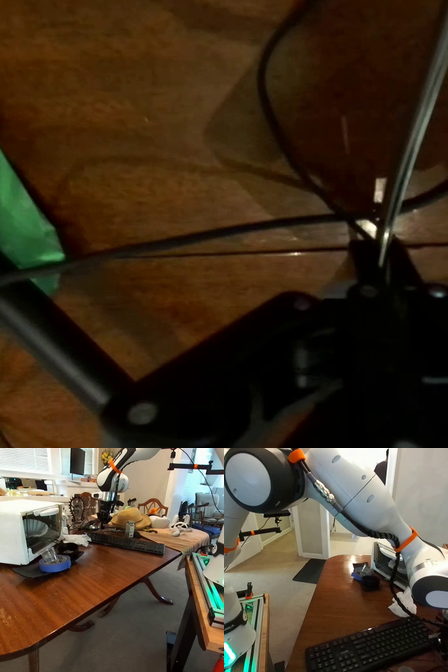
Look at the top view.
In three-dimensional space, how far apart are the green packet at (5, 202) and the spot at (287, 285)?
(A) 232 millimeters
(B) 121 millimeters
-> B
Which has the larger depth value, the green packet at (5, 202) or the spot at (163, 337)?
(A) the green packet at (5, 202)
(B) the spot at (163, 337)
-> B
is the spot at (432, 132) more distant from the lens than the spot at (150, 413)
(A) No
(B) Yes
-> B
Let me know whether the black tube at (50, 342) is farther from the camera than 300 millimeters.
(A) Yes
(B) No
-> B
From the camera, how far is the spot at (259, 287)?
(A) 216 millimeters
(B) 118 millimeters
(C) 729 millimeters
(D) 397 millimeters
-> A
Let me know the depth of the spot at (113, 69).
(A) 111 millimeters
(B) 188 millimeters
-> B
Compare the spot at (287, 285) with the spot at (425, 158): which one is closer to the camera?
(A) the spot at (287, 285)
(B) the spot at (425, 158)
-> B
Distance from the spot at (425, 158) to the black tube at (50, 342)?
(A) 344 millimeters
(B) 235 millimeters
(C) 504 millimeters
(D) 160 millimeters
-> D
